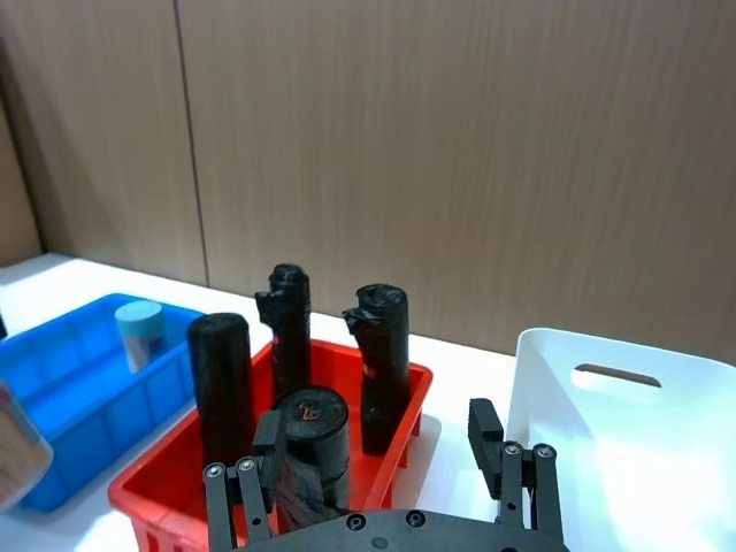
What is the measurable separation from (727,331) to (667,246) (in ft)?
0.399

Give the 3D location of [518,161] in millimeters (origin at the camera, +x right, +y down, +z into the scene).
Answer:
(176, -133, 522)

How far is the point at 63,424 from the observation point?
358 mm

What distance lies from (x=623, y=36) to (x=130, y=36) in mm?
631

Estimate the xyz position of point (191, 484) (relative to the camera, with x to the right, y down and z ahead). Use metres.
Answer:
(-0.146, 0.174, 0.376)

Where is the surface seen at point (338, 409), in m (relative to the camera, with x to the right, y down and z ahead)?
(-0.015, 0.074, 0.251)

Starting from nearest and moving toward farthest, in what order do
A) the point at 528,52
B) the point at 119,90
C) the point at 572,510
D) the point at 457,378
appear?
the point at 572,510, the point at 528,52, the point at 457,378, the point at 119,90

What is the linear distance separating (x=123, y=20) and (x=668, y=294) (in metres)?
0.798

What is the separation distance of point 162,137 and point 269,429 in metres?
0.658

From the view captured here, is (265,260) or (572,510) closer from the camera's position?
(572,510)

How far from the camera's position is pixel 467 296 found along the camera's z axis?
23.84 inches

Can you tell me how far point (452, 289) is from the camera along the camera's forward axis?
0.610m

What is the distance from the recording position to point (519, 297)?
0.581 meters

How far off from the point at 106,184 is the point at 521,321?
69.7cm

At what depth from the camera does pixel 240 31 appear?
0.584 metres

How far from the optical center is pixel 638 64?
0.449 meters

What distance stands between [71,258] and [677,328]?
98.1 cm

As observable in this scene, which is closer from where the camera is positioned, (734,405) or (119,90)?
(734,405)

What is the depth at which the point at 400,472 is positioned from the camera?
1.387ft

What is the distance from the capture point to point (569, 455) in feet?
1.449

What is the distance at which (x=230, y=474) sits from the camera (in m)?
0.138

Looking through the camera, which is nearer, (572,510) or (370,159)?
(572,510)

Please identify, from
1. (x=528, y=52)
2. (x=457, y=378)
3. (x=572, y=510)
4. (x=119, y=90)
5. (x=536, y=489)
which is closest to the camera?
(x=536, y=489)
